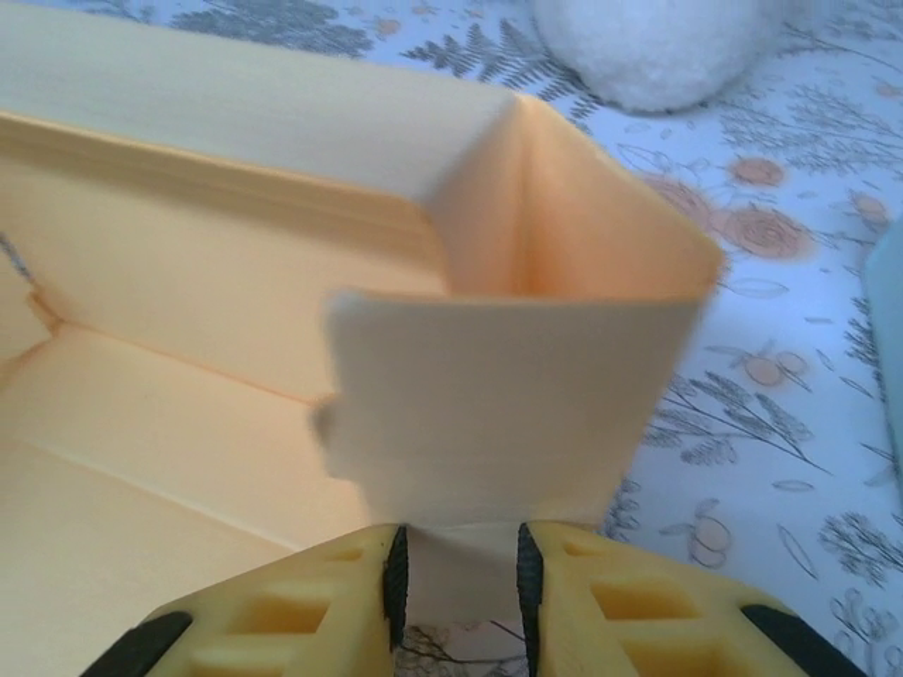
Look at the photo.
[request] how far is the paper box at <202, 186> away from the gripper tips
Use a full sentence.
[reply] Measured from the fingertips, the paper box at <202, 186> is 8 cm away.
[request] From the camera, how far is the white teddy bear at <651, 55>? Use a full sentence.
[reply] Seen from the camera, the white teddy bear at <651, 55> lies at a depth of 22 cm.
[request] Are you pointing at the white teddy bear at <651, 55> closely enough that the miss is under 5 cm? Return a boolean.
[reply] False
